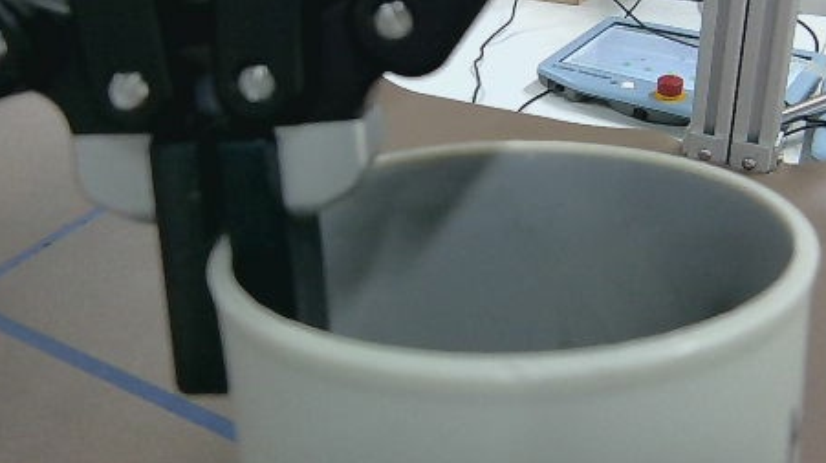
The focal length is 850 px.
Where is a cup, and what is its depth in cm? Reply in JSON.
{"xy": [557, 366], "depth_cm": 8.7}
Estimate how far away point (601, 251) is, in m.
0.17
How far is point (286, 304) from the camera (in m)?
0.12
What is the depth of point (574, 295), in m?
0.17
